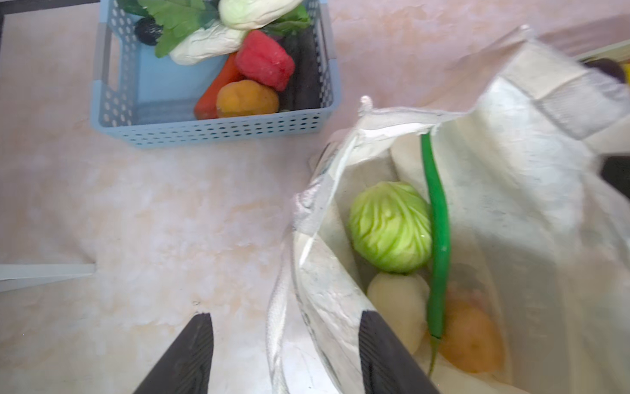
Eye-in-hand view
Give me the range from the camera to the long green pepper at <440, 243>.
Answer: approximately 12.5 inches
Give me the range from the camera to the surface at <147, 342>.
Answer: approximately 13.6 inches
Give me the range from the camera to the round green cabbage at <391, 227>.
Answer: approximately 12.4 inches
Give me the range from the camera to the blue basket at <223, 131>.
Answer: approximately 13.7 inches
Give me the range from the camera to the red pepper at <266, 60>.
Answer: approximately 13.5 inches
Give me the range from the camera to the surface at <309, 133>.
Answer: approximately 16.2 inches
